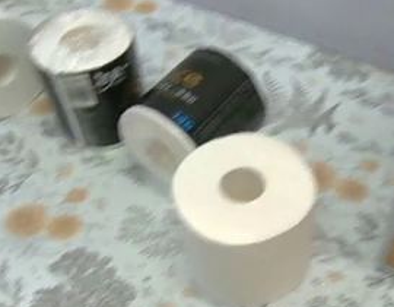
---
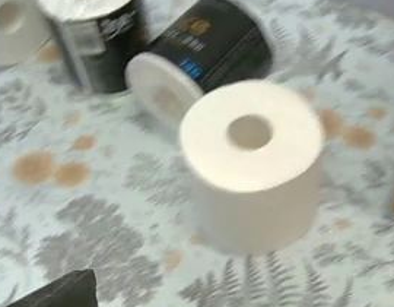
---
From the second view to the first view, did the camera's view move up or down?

up

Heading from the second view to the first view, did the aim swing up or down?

up

